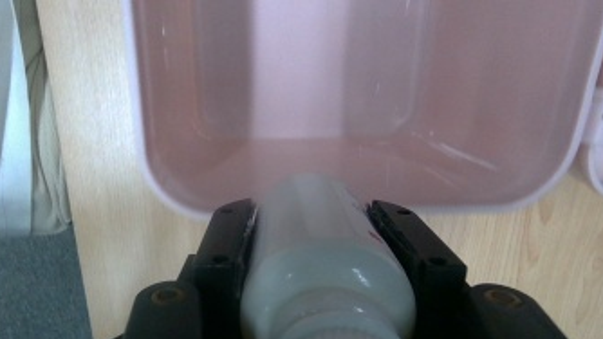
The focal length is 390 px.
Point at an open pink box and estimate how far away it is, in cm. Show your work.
Location: (161, 181)
Edges: (141, 107), (589, 107)
Span in pixels = 589 - 141 = 448 px
Actual span ≈ 15.8 cm
Distance from the camera = focal length × actual span / span in pixels = 390 × 15.8 / 448 = 13.8 cm
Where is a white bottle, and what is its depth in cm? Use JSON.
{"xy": [324, 271], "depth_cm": 7.1}
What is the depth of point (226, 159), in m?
0.221
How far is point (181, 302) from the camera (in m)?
0.071
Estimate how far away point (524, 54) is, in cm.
17.0
